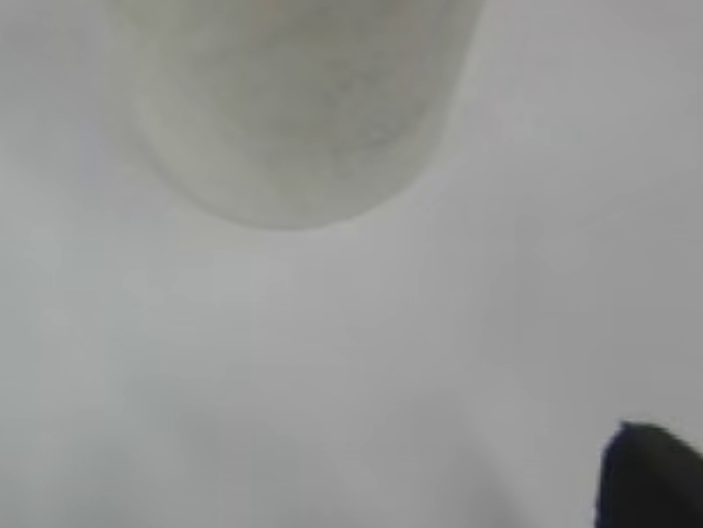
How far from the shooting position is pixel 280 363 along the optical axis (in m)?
0.158

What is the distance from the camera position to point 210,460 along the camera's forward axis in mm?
151

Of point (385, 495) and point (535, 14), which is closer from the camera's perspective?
point (385, 495)

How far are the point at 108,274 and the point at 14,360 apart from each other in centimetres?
1.9

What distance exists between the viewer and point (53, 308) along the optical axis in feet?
0.530

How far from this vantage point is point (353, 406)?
6.12 inches

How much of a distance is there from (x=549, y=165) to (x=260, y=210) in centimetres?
4.5

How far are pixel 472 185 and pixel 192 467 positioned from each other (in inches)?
2.39

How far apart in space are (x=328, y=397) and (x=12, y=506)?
45 millimetres

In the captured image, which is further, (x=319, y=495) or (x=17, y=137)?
(x=17, y=137)

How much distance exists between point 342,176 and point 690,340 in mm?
53

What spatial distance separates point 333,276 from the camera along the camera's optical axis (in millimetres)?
165

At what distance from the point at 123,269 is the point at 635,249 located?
0.247ft

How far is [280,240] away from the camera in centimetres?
16.8

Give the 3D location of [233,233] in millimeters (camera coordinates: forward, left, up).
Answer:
(169, 18, 5)

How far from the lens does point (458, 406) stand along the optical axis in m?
0.156

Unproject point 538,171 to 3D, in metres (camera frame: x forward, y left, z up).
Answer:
(0.175, -0.028, 0.014)

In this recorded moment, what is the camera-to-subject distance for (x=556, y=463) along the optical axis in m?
0.153

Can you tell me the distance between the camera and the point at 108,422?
0.502 feet

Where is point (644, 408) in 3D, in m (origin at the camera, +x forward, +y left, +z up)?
(0.157, -0.039, -0.019)
